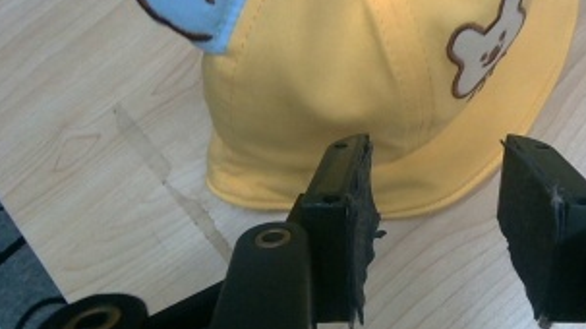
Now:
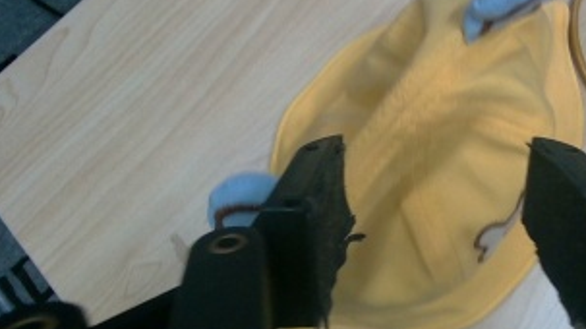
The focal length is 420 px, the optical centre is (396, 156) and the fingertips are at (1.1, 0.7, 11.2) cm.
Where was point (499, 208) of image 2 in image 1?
[479, 6]
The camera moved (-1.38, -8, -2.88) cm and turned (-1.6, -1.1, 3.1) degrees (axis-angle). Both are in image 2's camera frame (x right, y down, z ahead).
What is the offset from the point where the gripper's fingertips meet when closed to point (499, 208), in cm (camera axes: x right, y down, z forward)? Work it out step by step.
Same point in image 1: (479, 6)
Lens distortion: small
Without the rotation = (479, 6) rotated by (1.6, 1.1, -3.1) degrees = (480, -13)
Parallax in y = -13 - 208 = -221 px
Pixels from centre = -13 - 156 = -169 px
Depth = (focal length * move down - pixels from centre * move ahead) / parallax = (420 * (-8) - (-169) * (-2.88)) / (-221) = (-3360 - 486.72) / (-221) = -3846.72 / (-221) = 17.4 cm
Right of the camera = (x - centre x) * depth / focal length = (499 - 396) * 17.4 / 420 = 4.3 cm
Down from the camera = (y - centre y) * depth / focal length = (208 - 156) * 17.4 / 420 = 2.2 cm
Offset = (right, down, depth) - fingertips = (4.3, 2.2, 17.4) - (1.1, 0.7, 11.2) = (3.2, 1.5, 6.2) cm
Between the fingers? no
